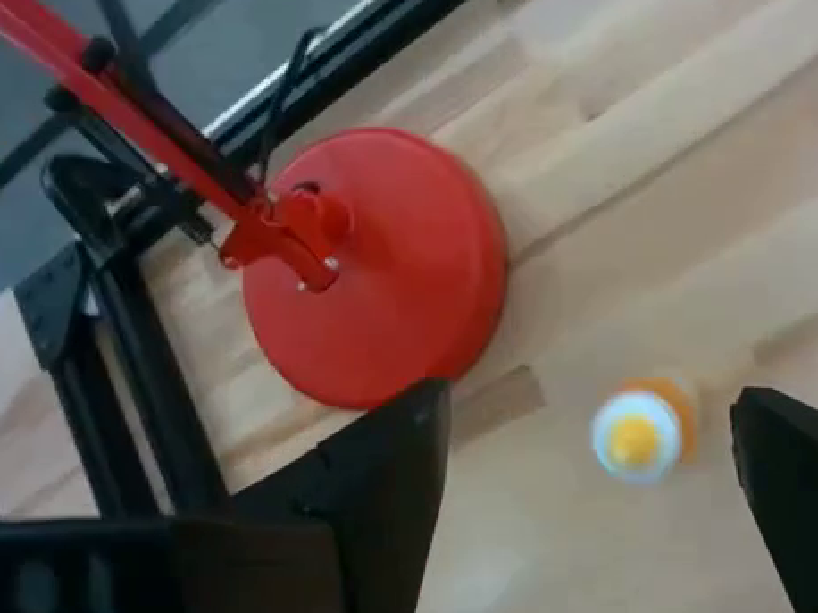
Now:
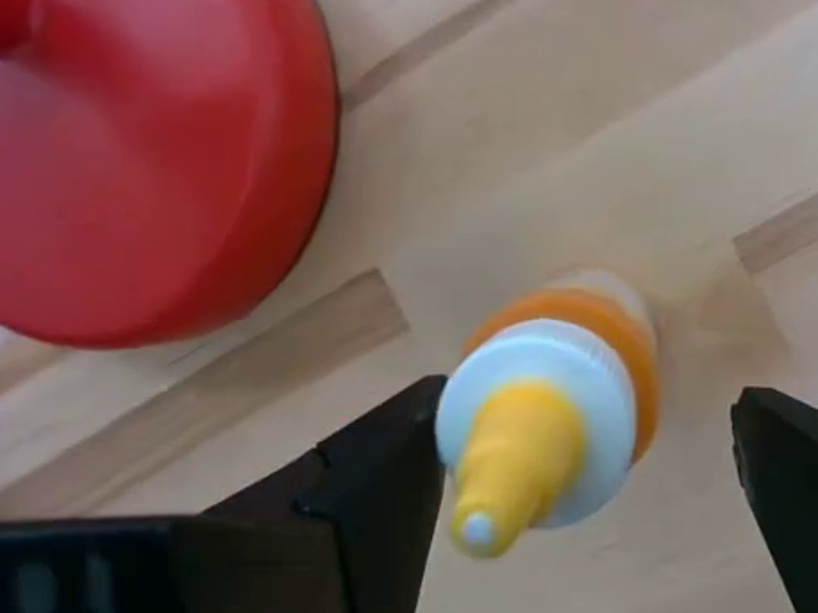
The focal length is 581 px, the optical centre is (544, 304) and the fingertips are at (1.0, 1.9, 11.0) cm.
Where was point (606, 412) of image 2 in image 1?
[662, 432]
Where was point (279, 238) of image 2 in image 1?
[473, 346]
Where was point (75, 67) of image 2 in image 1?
[371, 253]
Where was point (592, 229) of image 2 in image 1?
[663, 340]
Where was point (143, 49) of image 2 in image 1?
[407, 238]
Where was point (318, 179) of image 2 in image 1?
[495, 311]
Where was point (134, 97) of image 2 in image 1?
[400, 267]
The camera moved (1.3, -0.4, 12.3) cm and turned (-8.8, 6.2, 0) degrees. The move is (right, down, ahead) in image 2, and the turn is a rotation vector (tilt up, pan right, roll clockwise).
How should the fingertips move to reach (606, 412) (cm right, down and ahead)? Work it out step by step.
Match in image 1: (662, 432)
Lens distortion: small
Corrected for the turn = (662, 432) rotated by (8.8, -6.2, 0) degrees = (596, 339)
Parallax in y = 339 - 412 = -73 px
Pixels from centre = 339 - 304 = 35 px
Depth = (focal length · move down - pixels from centre · move ahead) / parallax = (581 · (-0.4) - 35 · 12.3) / (-73) = (-232.4 - 430.5) / (-73) = -662.9 / (-73) = 9.1 cm
Right of the camera = (x - centre x) · depth / focal length = (606 - 544) · 9.1 / 581 = 1.0 cm
Down from the camera = (y - centre y) · depth / focal length = (412 - 304) · 9.1 / 581 = 1.7 cm
From the fingertips = (right, down, depth) - fingertips = (1.0, 1.7, 9.1) - (1.0, 1.9, 11.0) = (0.0, -0.2, -1.9) cm
Between the fingers? yes
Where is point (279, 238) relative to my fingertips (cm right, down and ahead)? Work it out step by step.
Match in image 1: (473, 346)
Lens distortion: small
Corrected for the turn = (473, 346) rotated by (8.8, -6.2, 0) degrees = (408, 256)
Parallax in x = 408 - 279 = 129 px
Pixels from centre = 408 - 544 = -136 px
Depth = (focal length · move right - pixels from centre · move ahead) / parallax = (581 · 1.3 - (-136) · 12.3) / 129 = (755.3 - (-1672.8)) / 129 = 2428.1 / 129 = 18.8 cm
Right of the camera = (x - centre x) · depth / focal length = (279 - 544) · 18.8 / 581 = -8.6 cm
Down from the camera = (y - centre y) · depth / focal length = (238 - 304) · 18.8 / 581 = -2.1 cm
From the fingertips = (right, down, depth) - fingertips = (-8.6, -2.1, 18.8) - (1.0, 1.9, 11.0) = (-9.6, -4.0, 7.8) cm
Between the fingers? no
